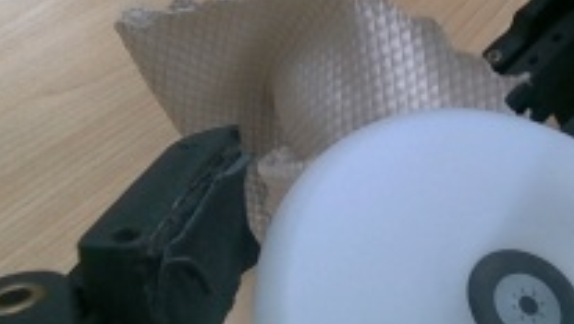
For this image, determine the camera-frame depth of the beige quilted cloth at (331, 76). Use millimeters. About 163 mm from the camera.
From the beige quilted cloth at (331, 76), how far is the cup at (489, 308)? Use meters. ~0.094 m
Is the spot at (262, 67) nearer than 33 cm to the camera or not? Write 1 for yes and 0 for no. 1
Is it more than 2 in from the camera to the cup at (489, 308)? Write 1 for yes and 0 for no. 1
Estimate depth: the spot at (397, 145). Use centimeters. Estimated at 9.2 cm.
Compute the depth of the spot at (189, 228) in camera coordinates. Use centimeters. 7.6 cm or so.
